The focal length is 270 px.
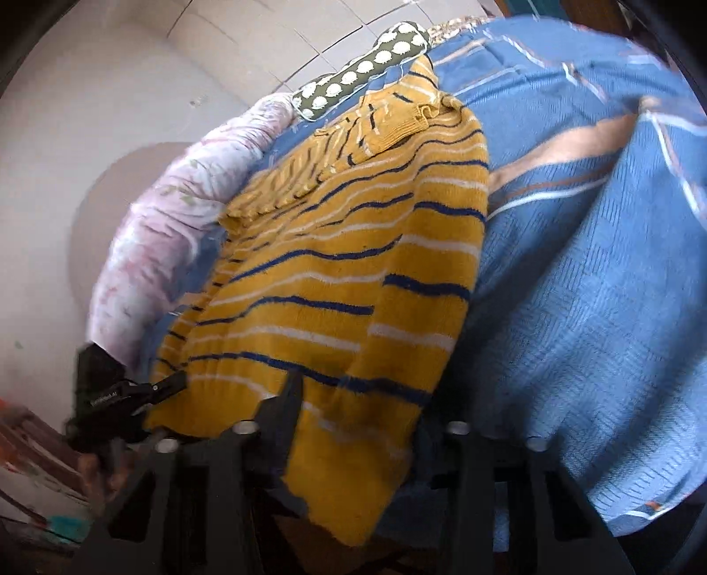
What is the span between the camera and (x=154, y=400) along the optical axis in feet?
0.66

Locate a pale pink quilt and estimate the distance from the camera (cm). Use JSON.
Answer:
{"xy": [150, 230], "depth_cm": 49.3}

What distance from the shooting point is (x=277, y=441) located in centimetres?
7.0

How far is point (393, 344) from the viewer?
9.5 centimetres

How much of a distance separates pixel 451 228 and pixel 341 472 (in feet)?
0.34

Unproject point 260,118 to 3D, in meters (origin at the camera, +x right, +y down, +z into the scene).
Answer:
(-0.330, -0.688, 0.803)

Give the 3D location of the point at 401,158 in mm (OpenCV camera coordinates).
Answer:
(40, -113, 189)

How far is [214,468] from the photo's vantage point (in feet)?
0.18

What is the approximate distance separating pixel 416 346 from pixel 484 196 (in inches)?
3.05

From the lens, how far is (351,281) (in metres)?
0.14

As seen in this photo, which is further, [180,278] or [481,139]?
[180,278]

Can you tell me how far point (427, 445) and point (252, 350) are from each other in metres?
0.13

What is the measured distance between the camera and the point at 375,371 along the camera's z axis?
3.73 inches

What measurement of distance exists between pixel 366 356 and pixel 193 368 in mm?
198

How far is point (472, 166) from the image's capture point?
121 mm

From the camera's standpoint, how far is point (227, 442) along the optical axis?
0.07 m

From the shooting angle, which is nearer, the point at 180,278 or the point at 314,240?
the point at 314,240

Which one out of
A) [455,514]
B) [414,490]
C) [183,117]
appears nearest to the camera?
[455,514]
